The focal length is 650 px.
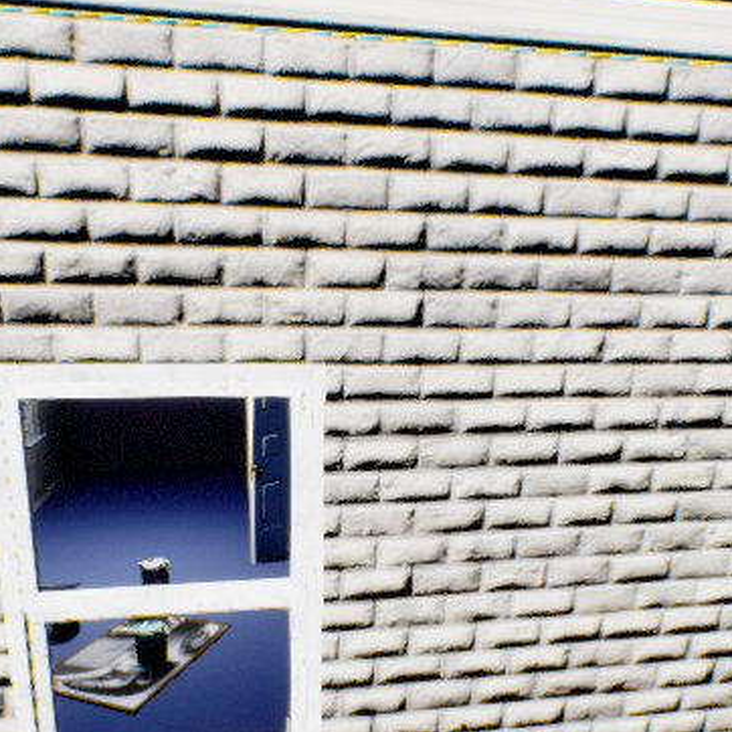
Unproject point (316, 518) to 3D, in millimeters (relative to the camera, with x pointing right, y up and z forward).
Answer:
(-171, -520, 2115)

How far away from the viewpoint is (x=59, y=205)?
190 centimetres

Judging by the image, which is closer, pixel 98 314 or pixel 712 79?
pixel 98 314

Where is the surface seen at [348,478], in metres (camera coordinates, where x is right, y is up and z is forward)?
(-0.06, -0.39, 2.15)

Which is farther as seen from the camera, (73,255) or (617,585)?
(617,585)

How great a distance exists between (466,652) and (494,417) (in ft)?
2.89

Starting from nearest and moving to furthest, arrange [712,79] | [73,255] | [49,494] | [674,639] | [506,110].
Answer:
[73,255], [506,110], [712,79], [674,639], [49,494]

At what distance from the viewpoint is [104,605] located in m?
1.97

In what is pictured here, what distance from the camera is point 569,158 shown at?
88.5 inches

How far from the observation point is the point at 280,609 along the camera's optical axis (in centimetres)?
585

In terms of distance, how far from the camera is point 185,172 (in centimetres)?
197

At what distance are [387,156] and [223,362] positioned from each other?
80cm

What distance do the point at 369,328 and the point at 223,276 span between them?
48 centimetres

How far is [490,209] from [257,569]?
5.64 m

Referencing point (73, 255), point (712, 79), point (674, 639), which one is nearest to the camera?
point (73, 255)

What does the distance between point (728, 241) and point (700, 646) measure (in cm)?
153

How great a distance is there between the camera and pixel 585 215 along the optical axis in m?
2.28

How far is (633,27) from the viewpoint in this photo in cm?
227

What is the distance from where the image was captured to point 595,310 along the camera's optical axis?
2311mm

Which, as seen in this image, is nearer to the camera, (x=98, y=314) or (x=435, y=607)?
(x=98, y=314)

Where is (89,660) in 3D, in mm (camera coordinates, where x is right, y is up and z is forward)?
(-2236, -2371, 4756)

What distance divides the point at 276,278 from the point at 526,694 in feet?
5.91

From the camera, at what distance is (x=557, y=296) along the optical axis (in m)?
2.27
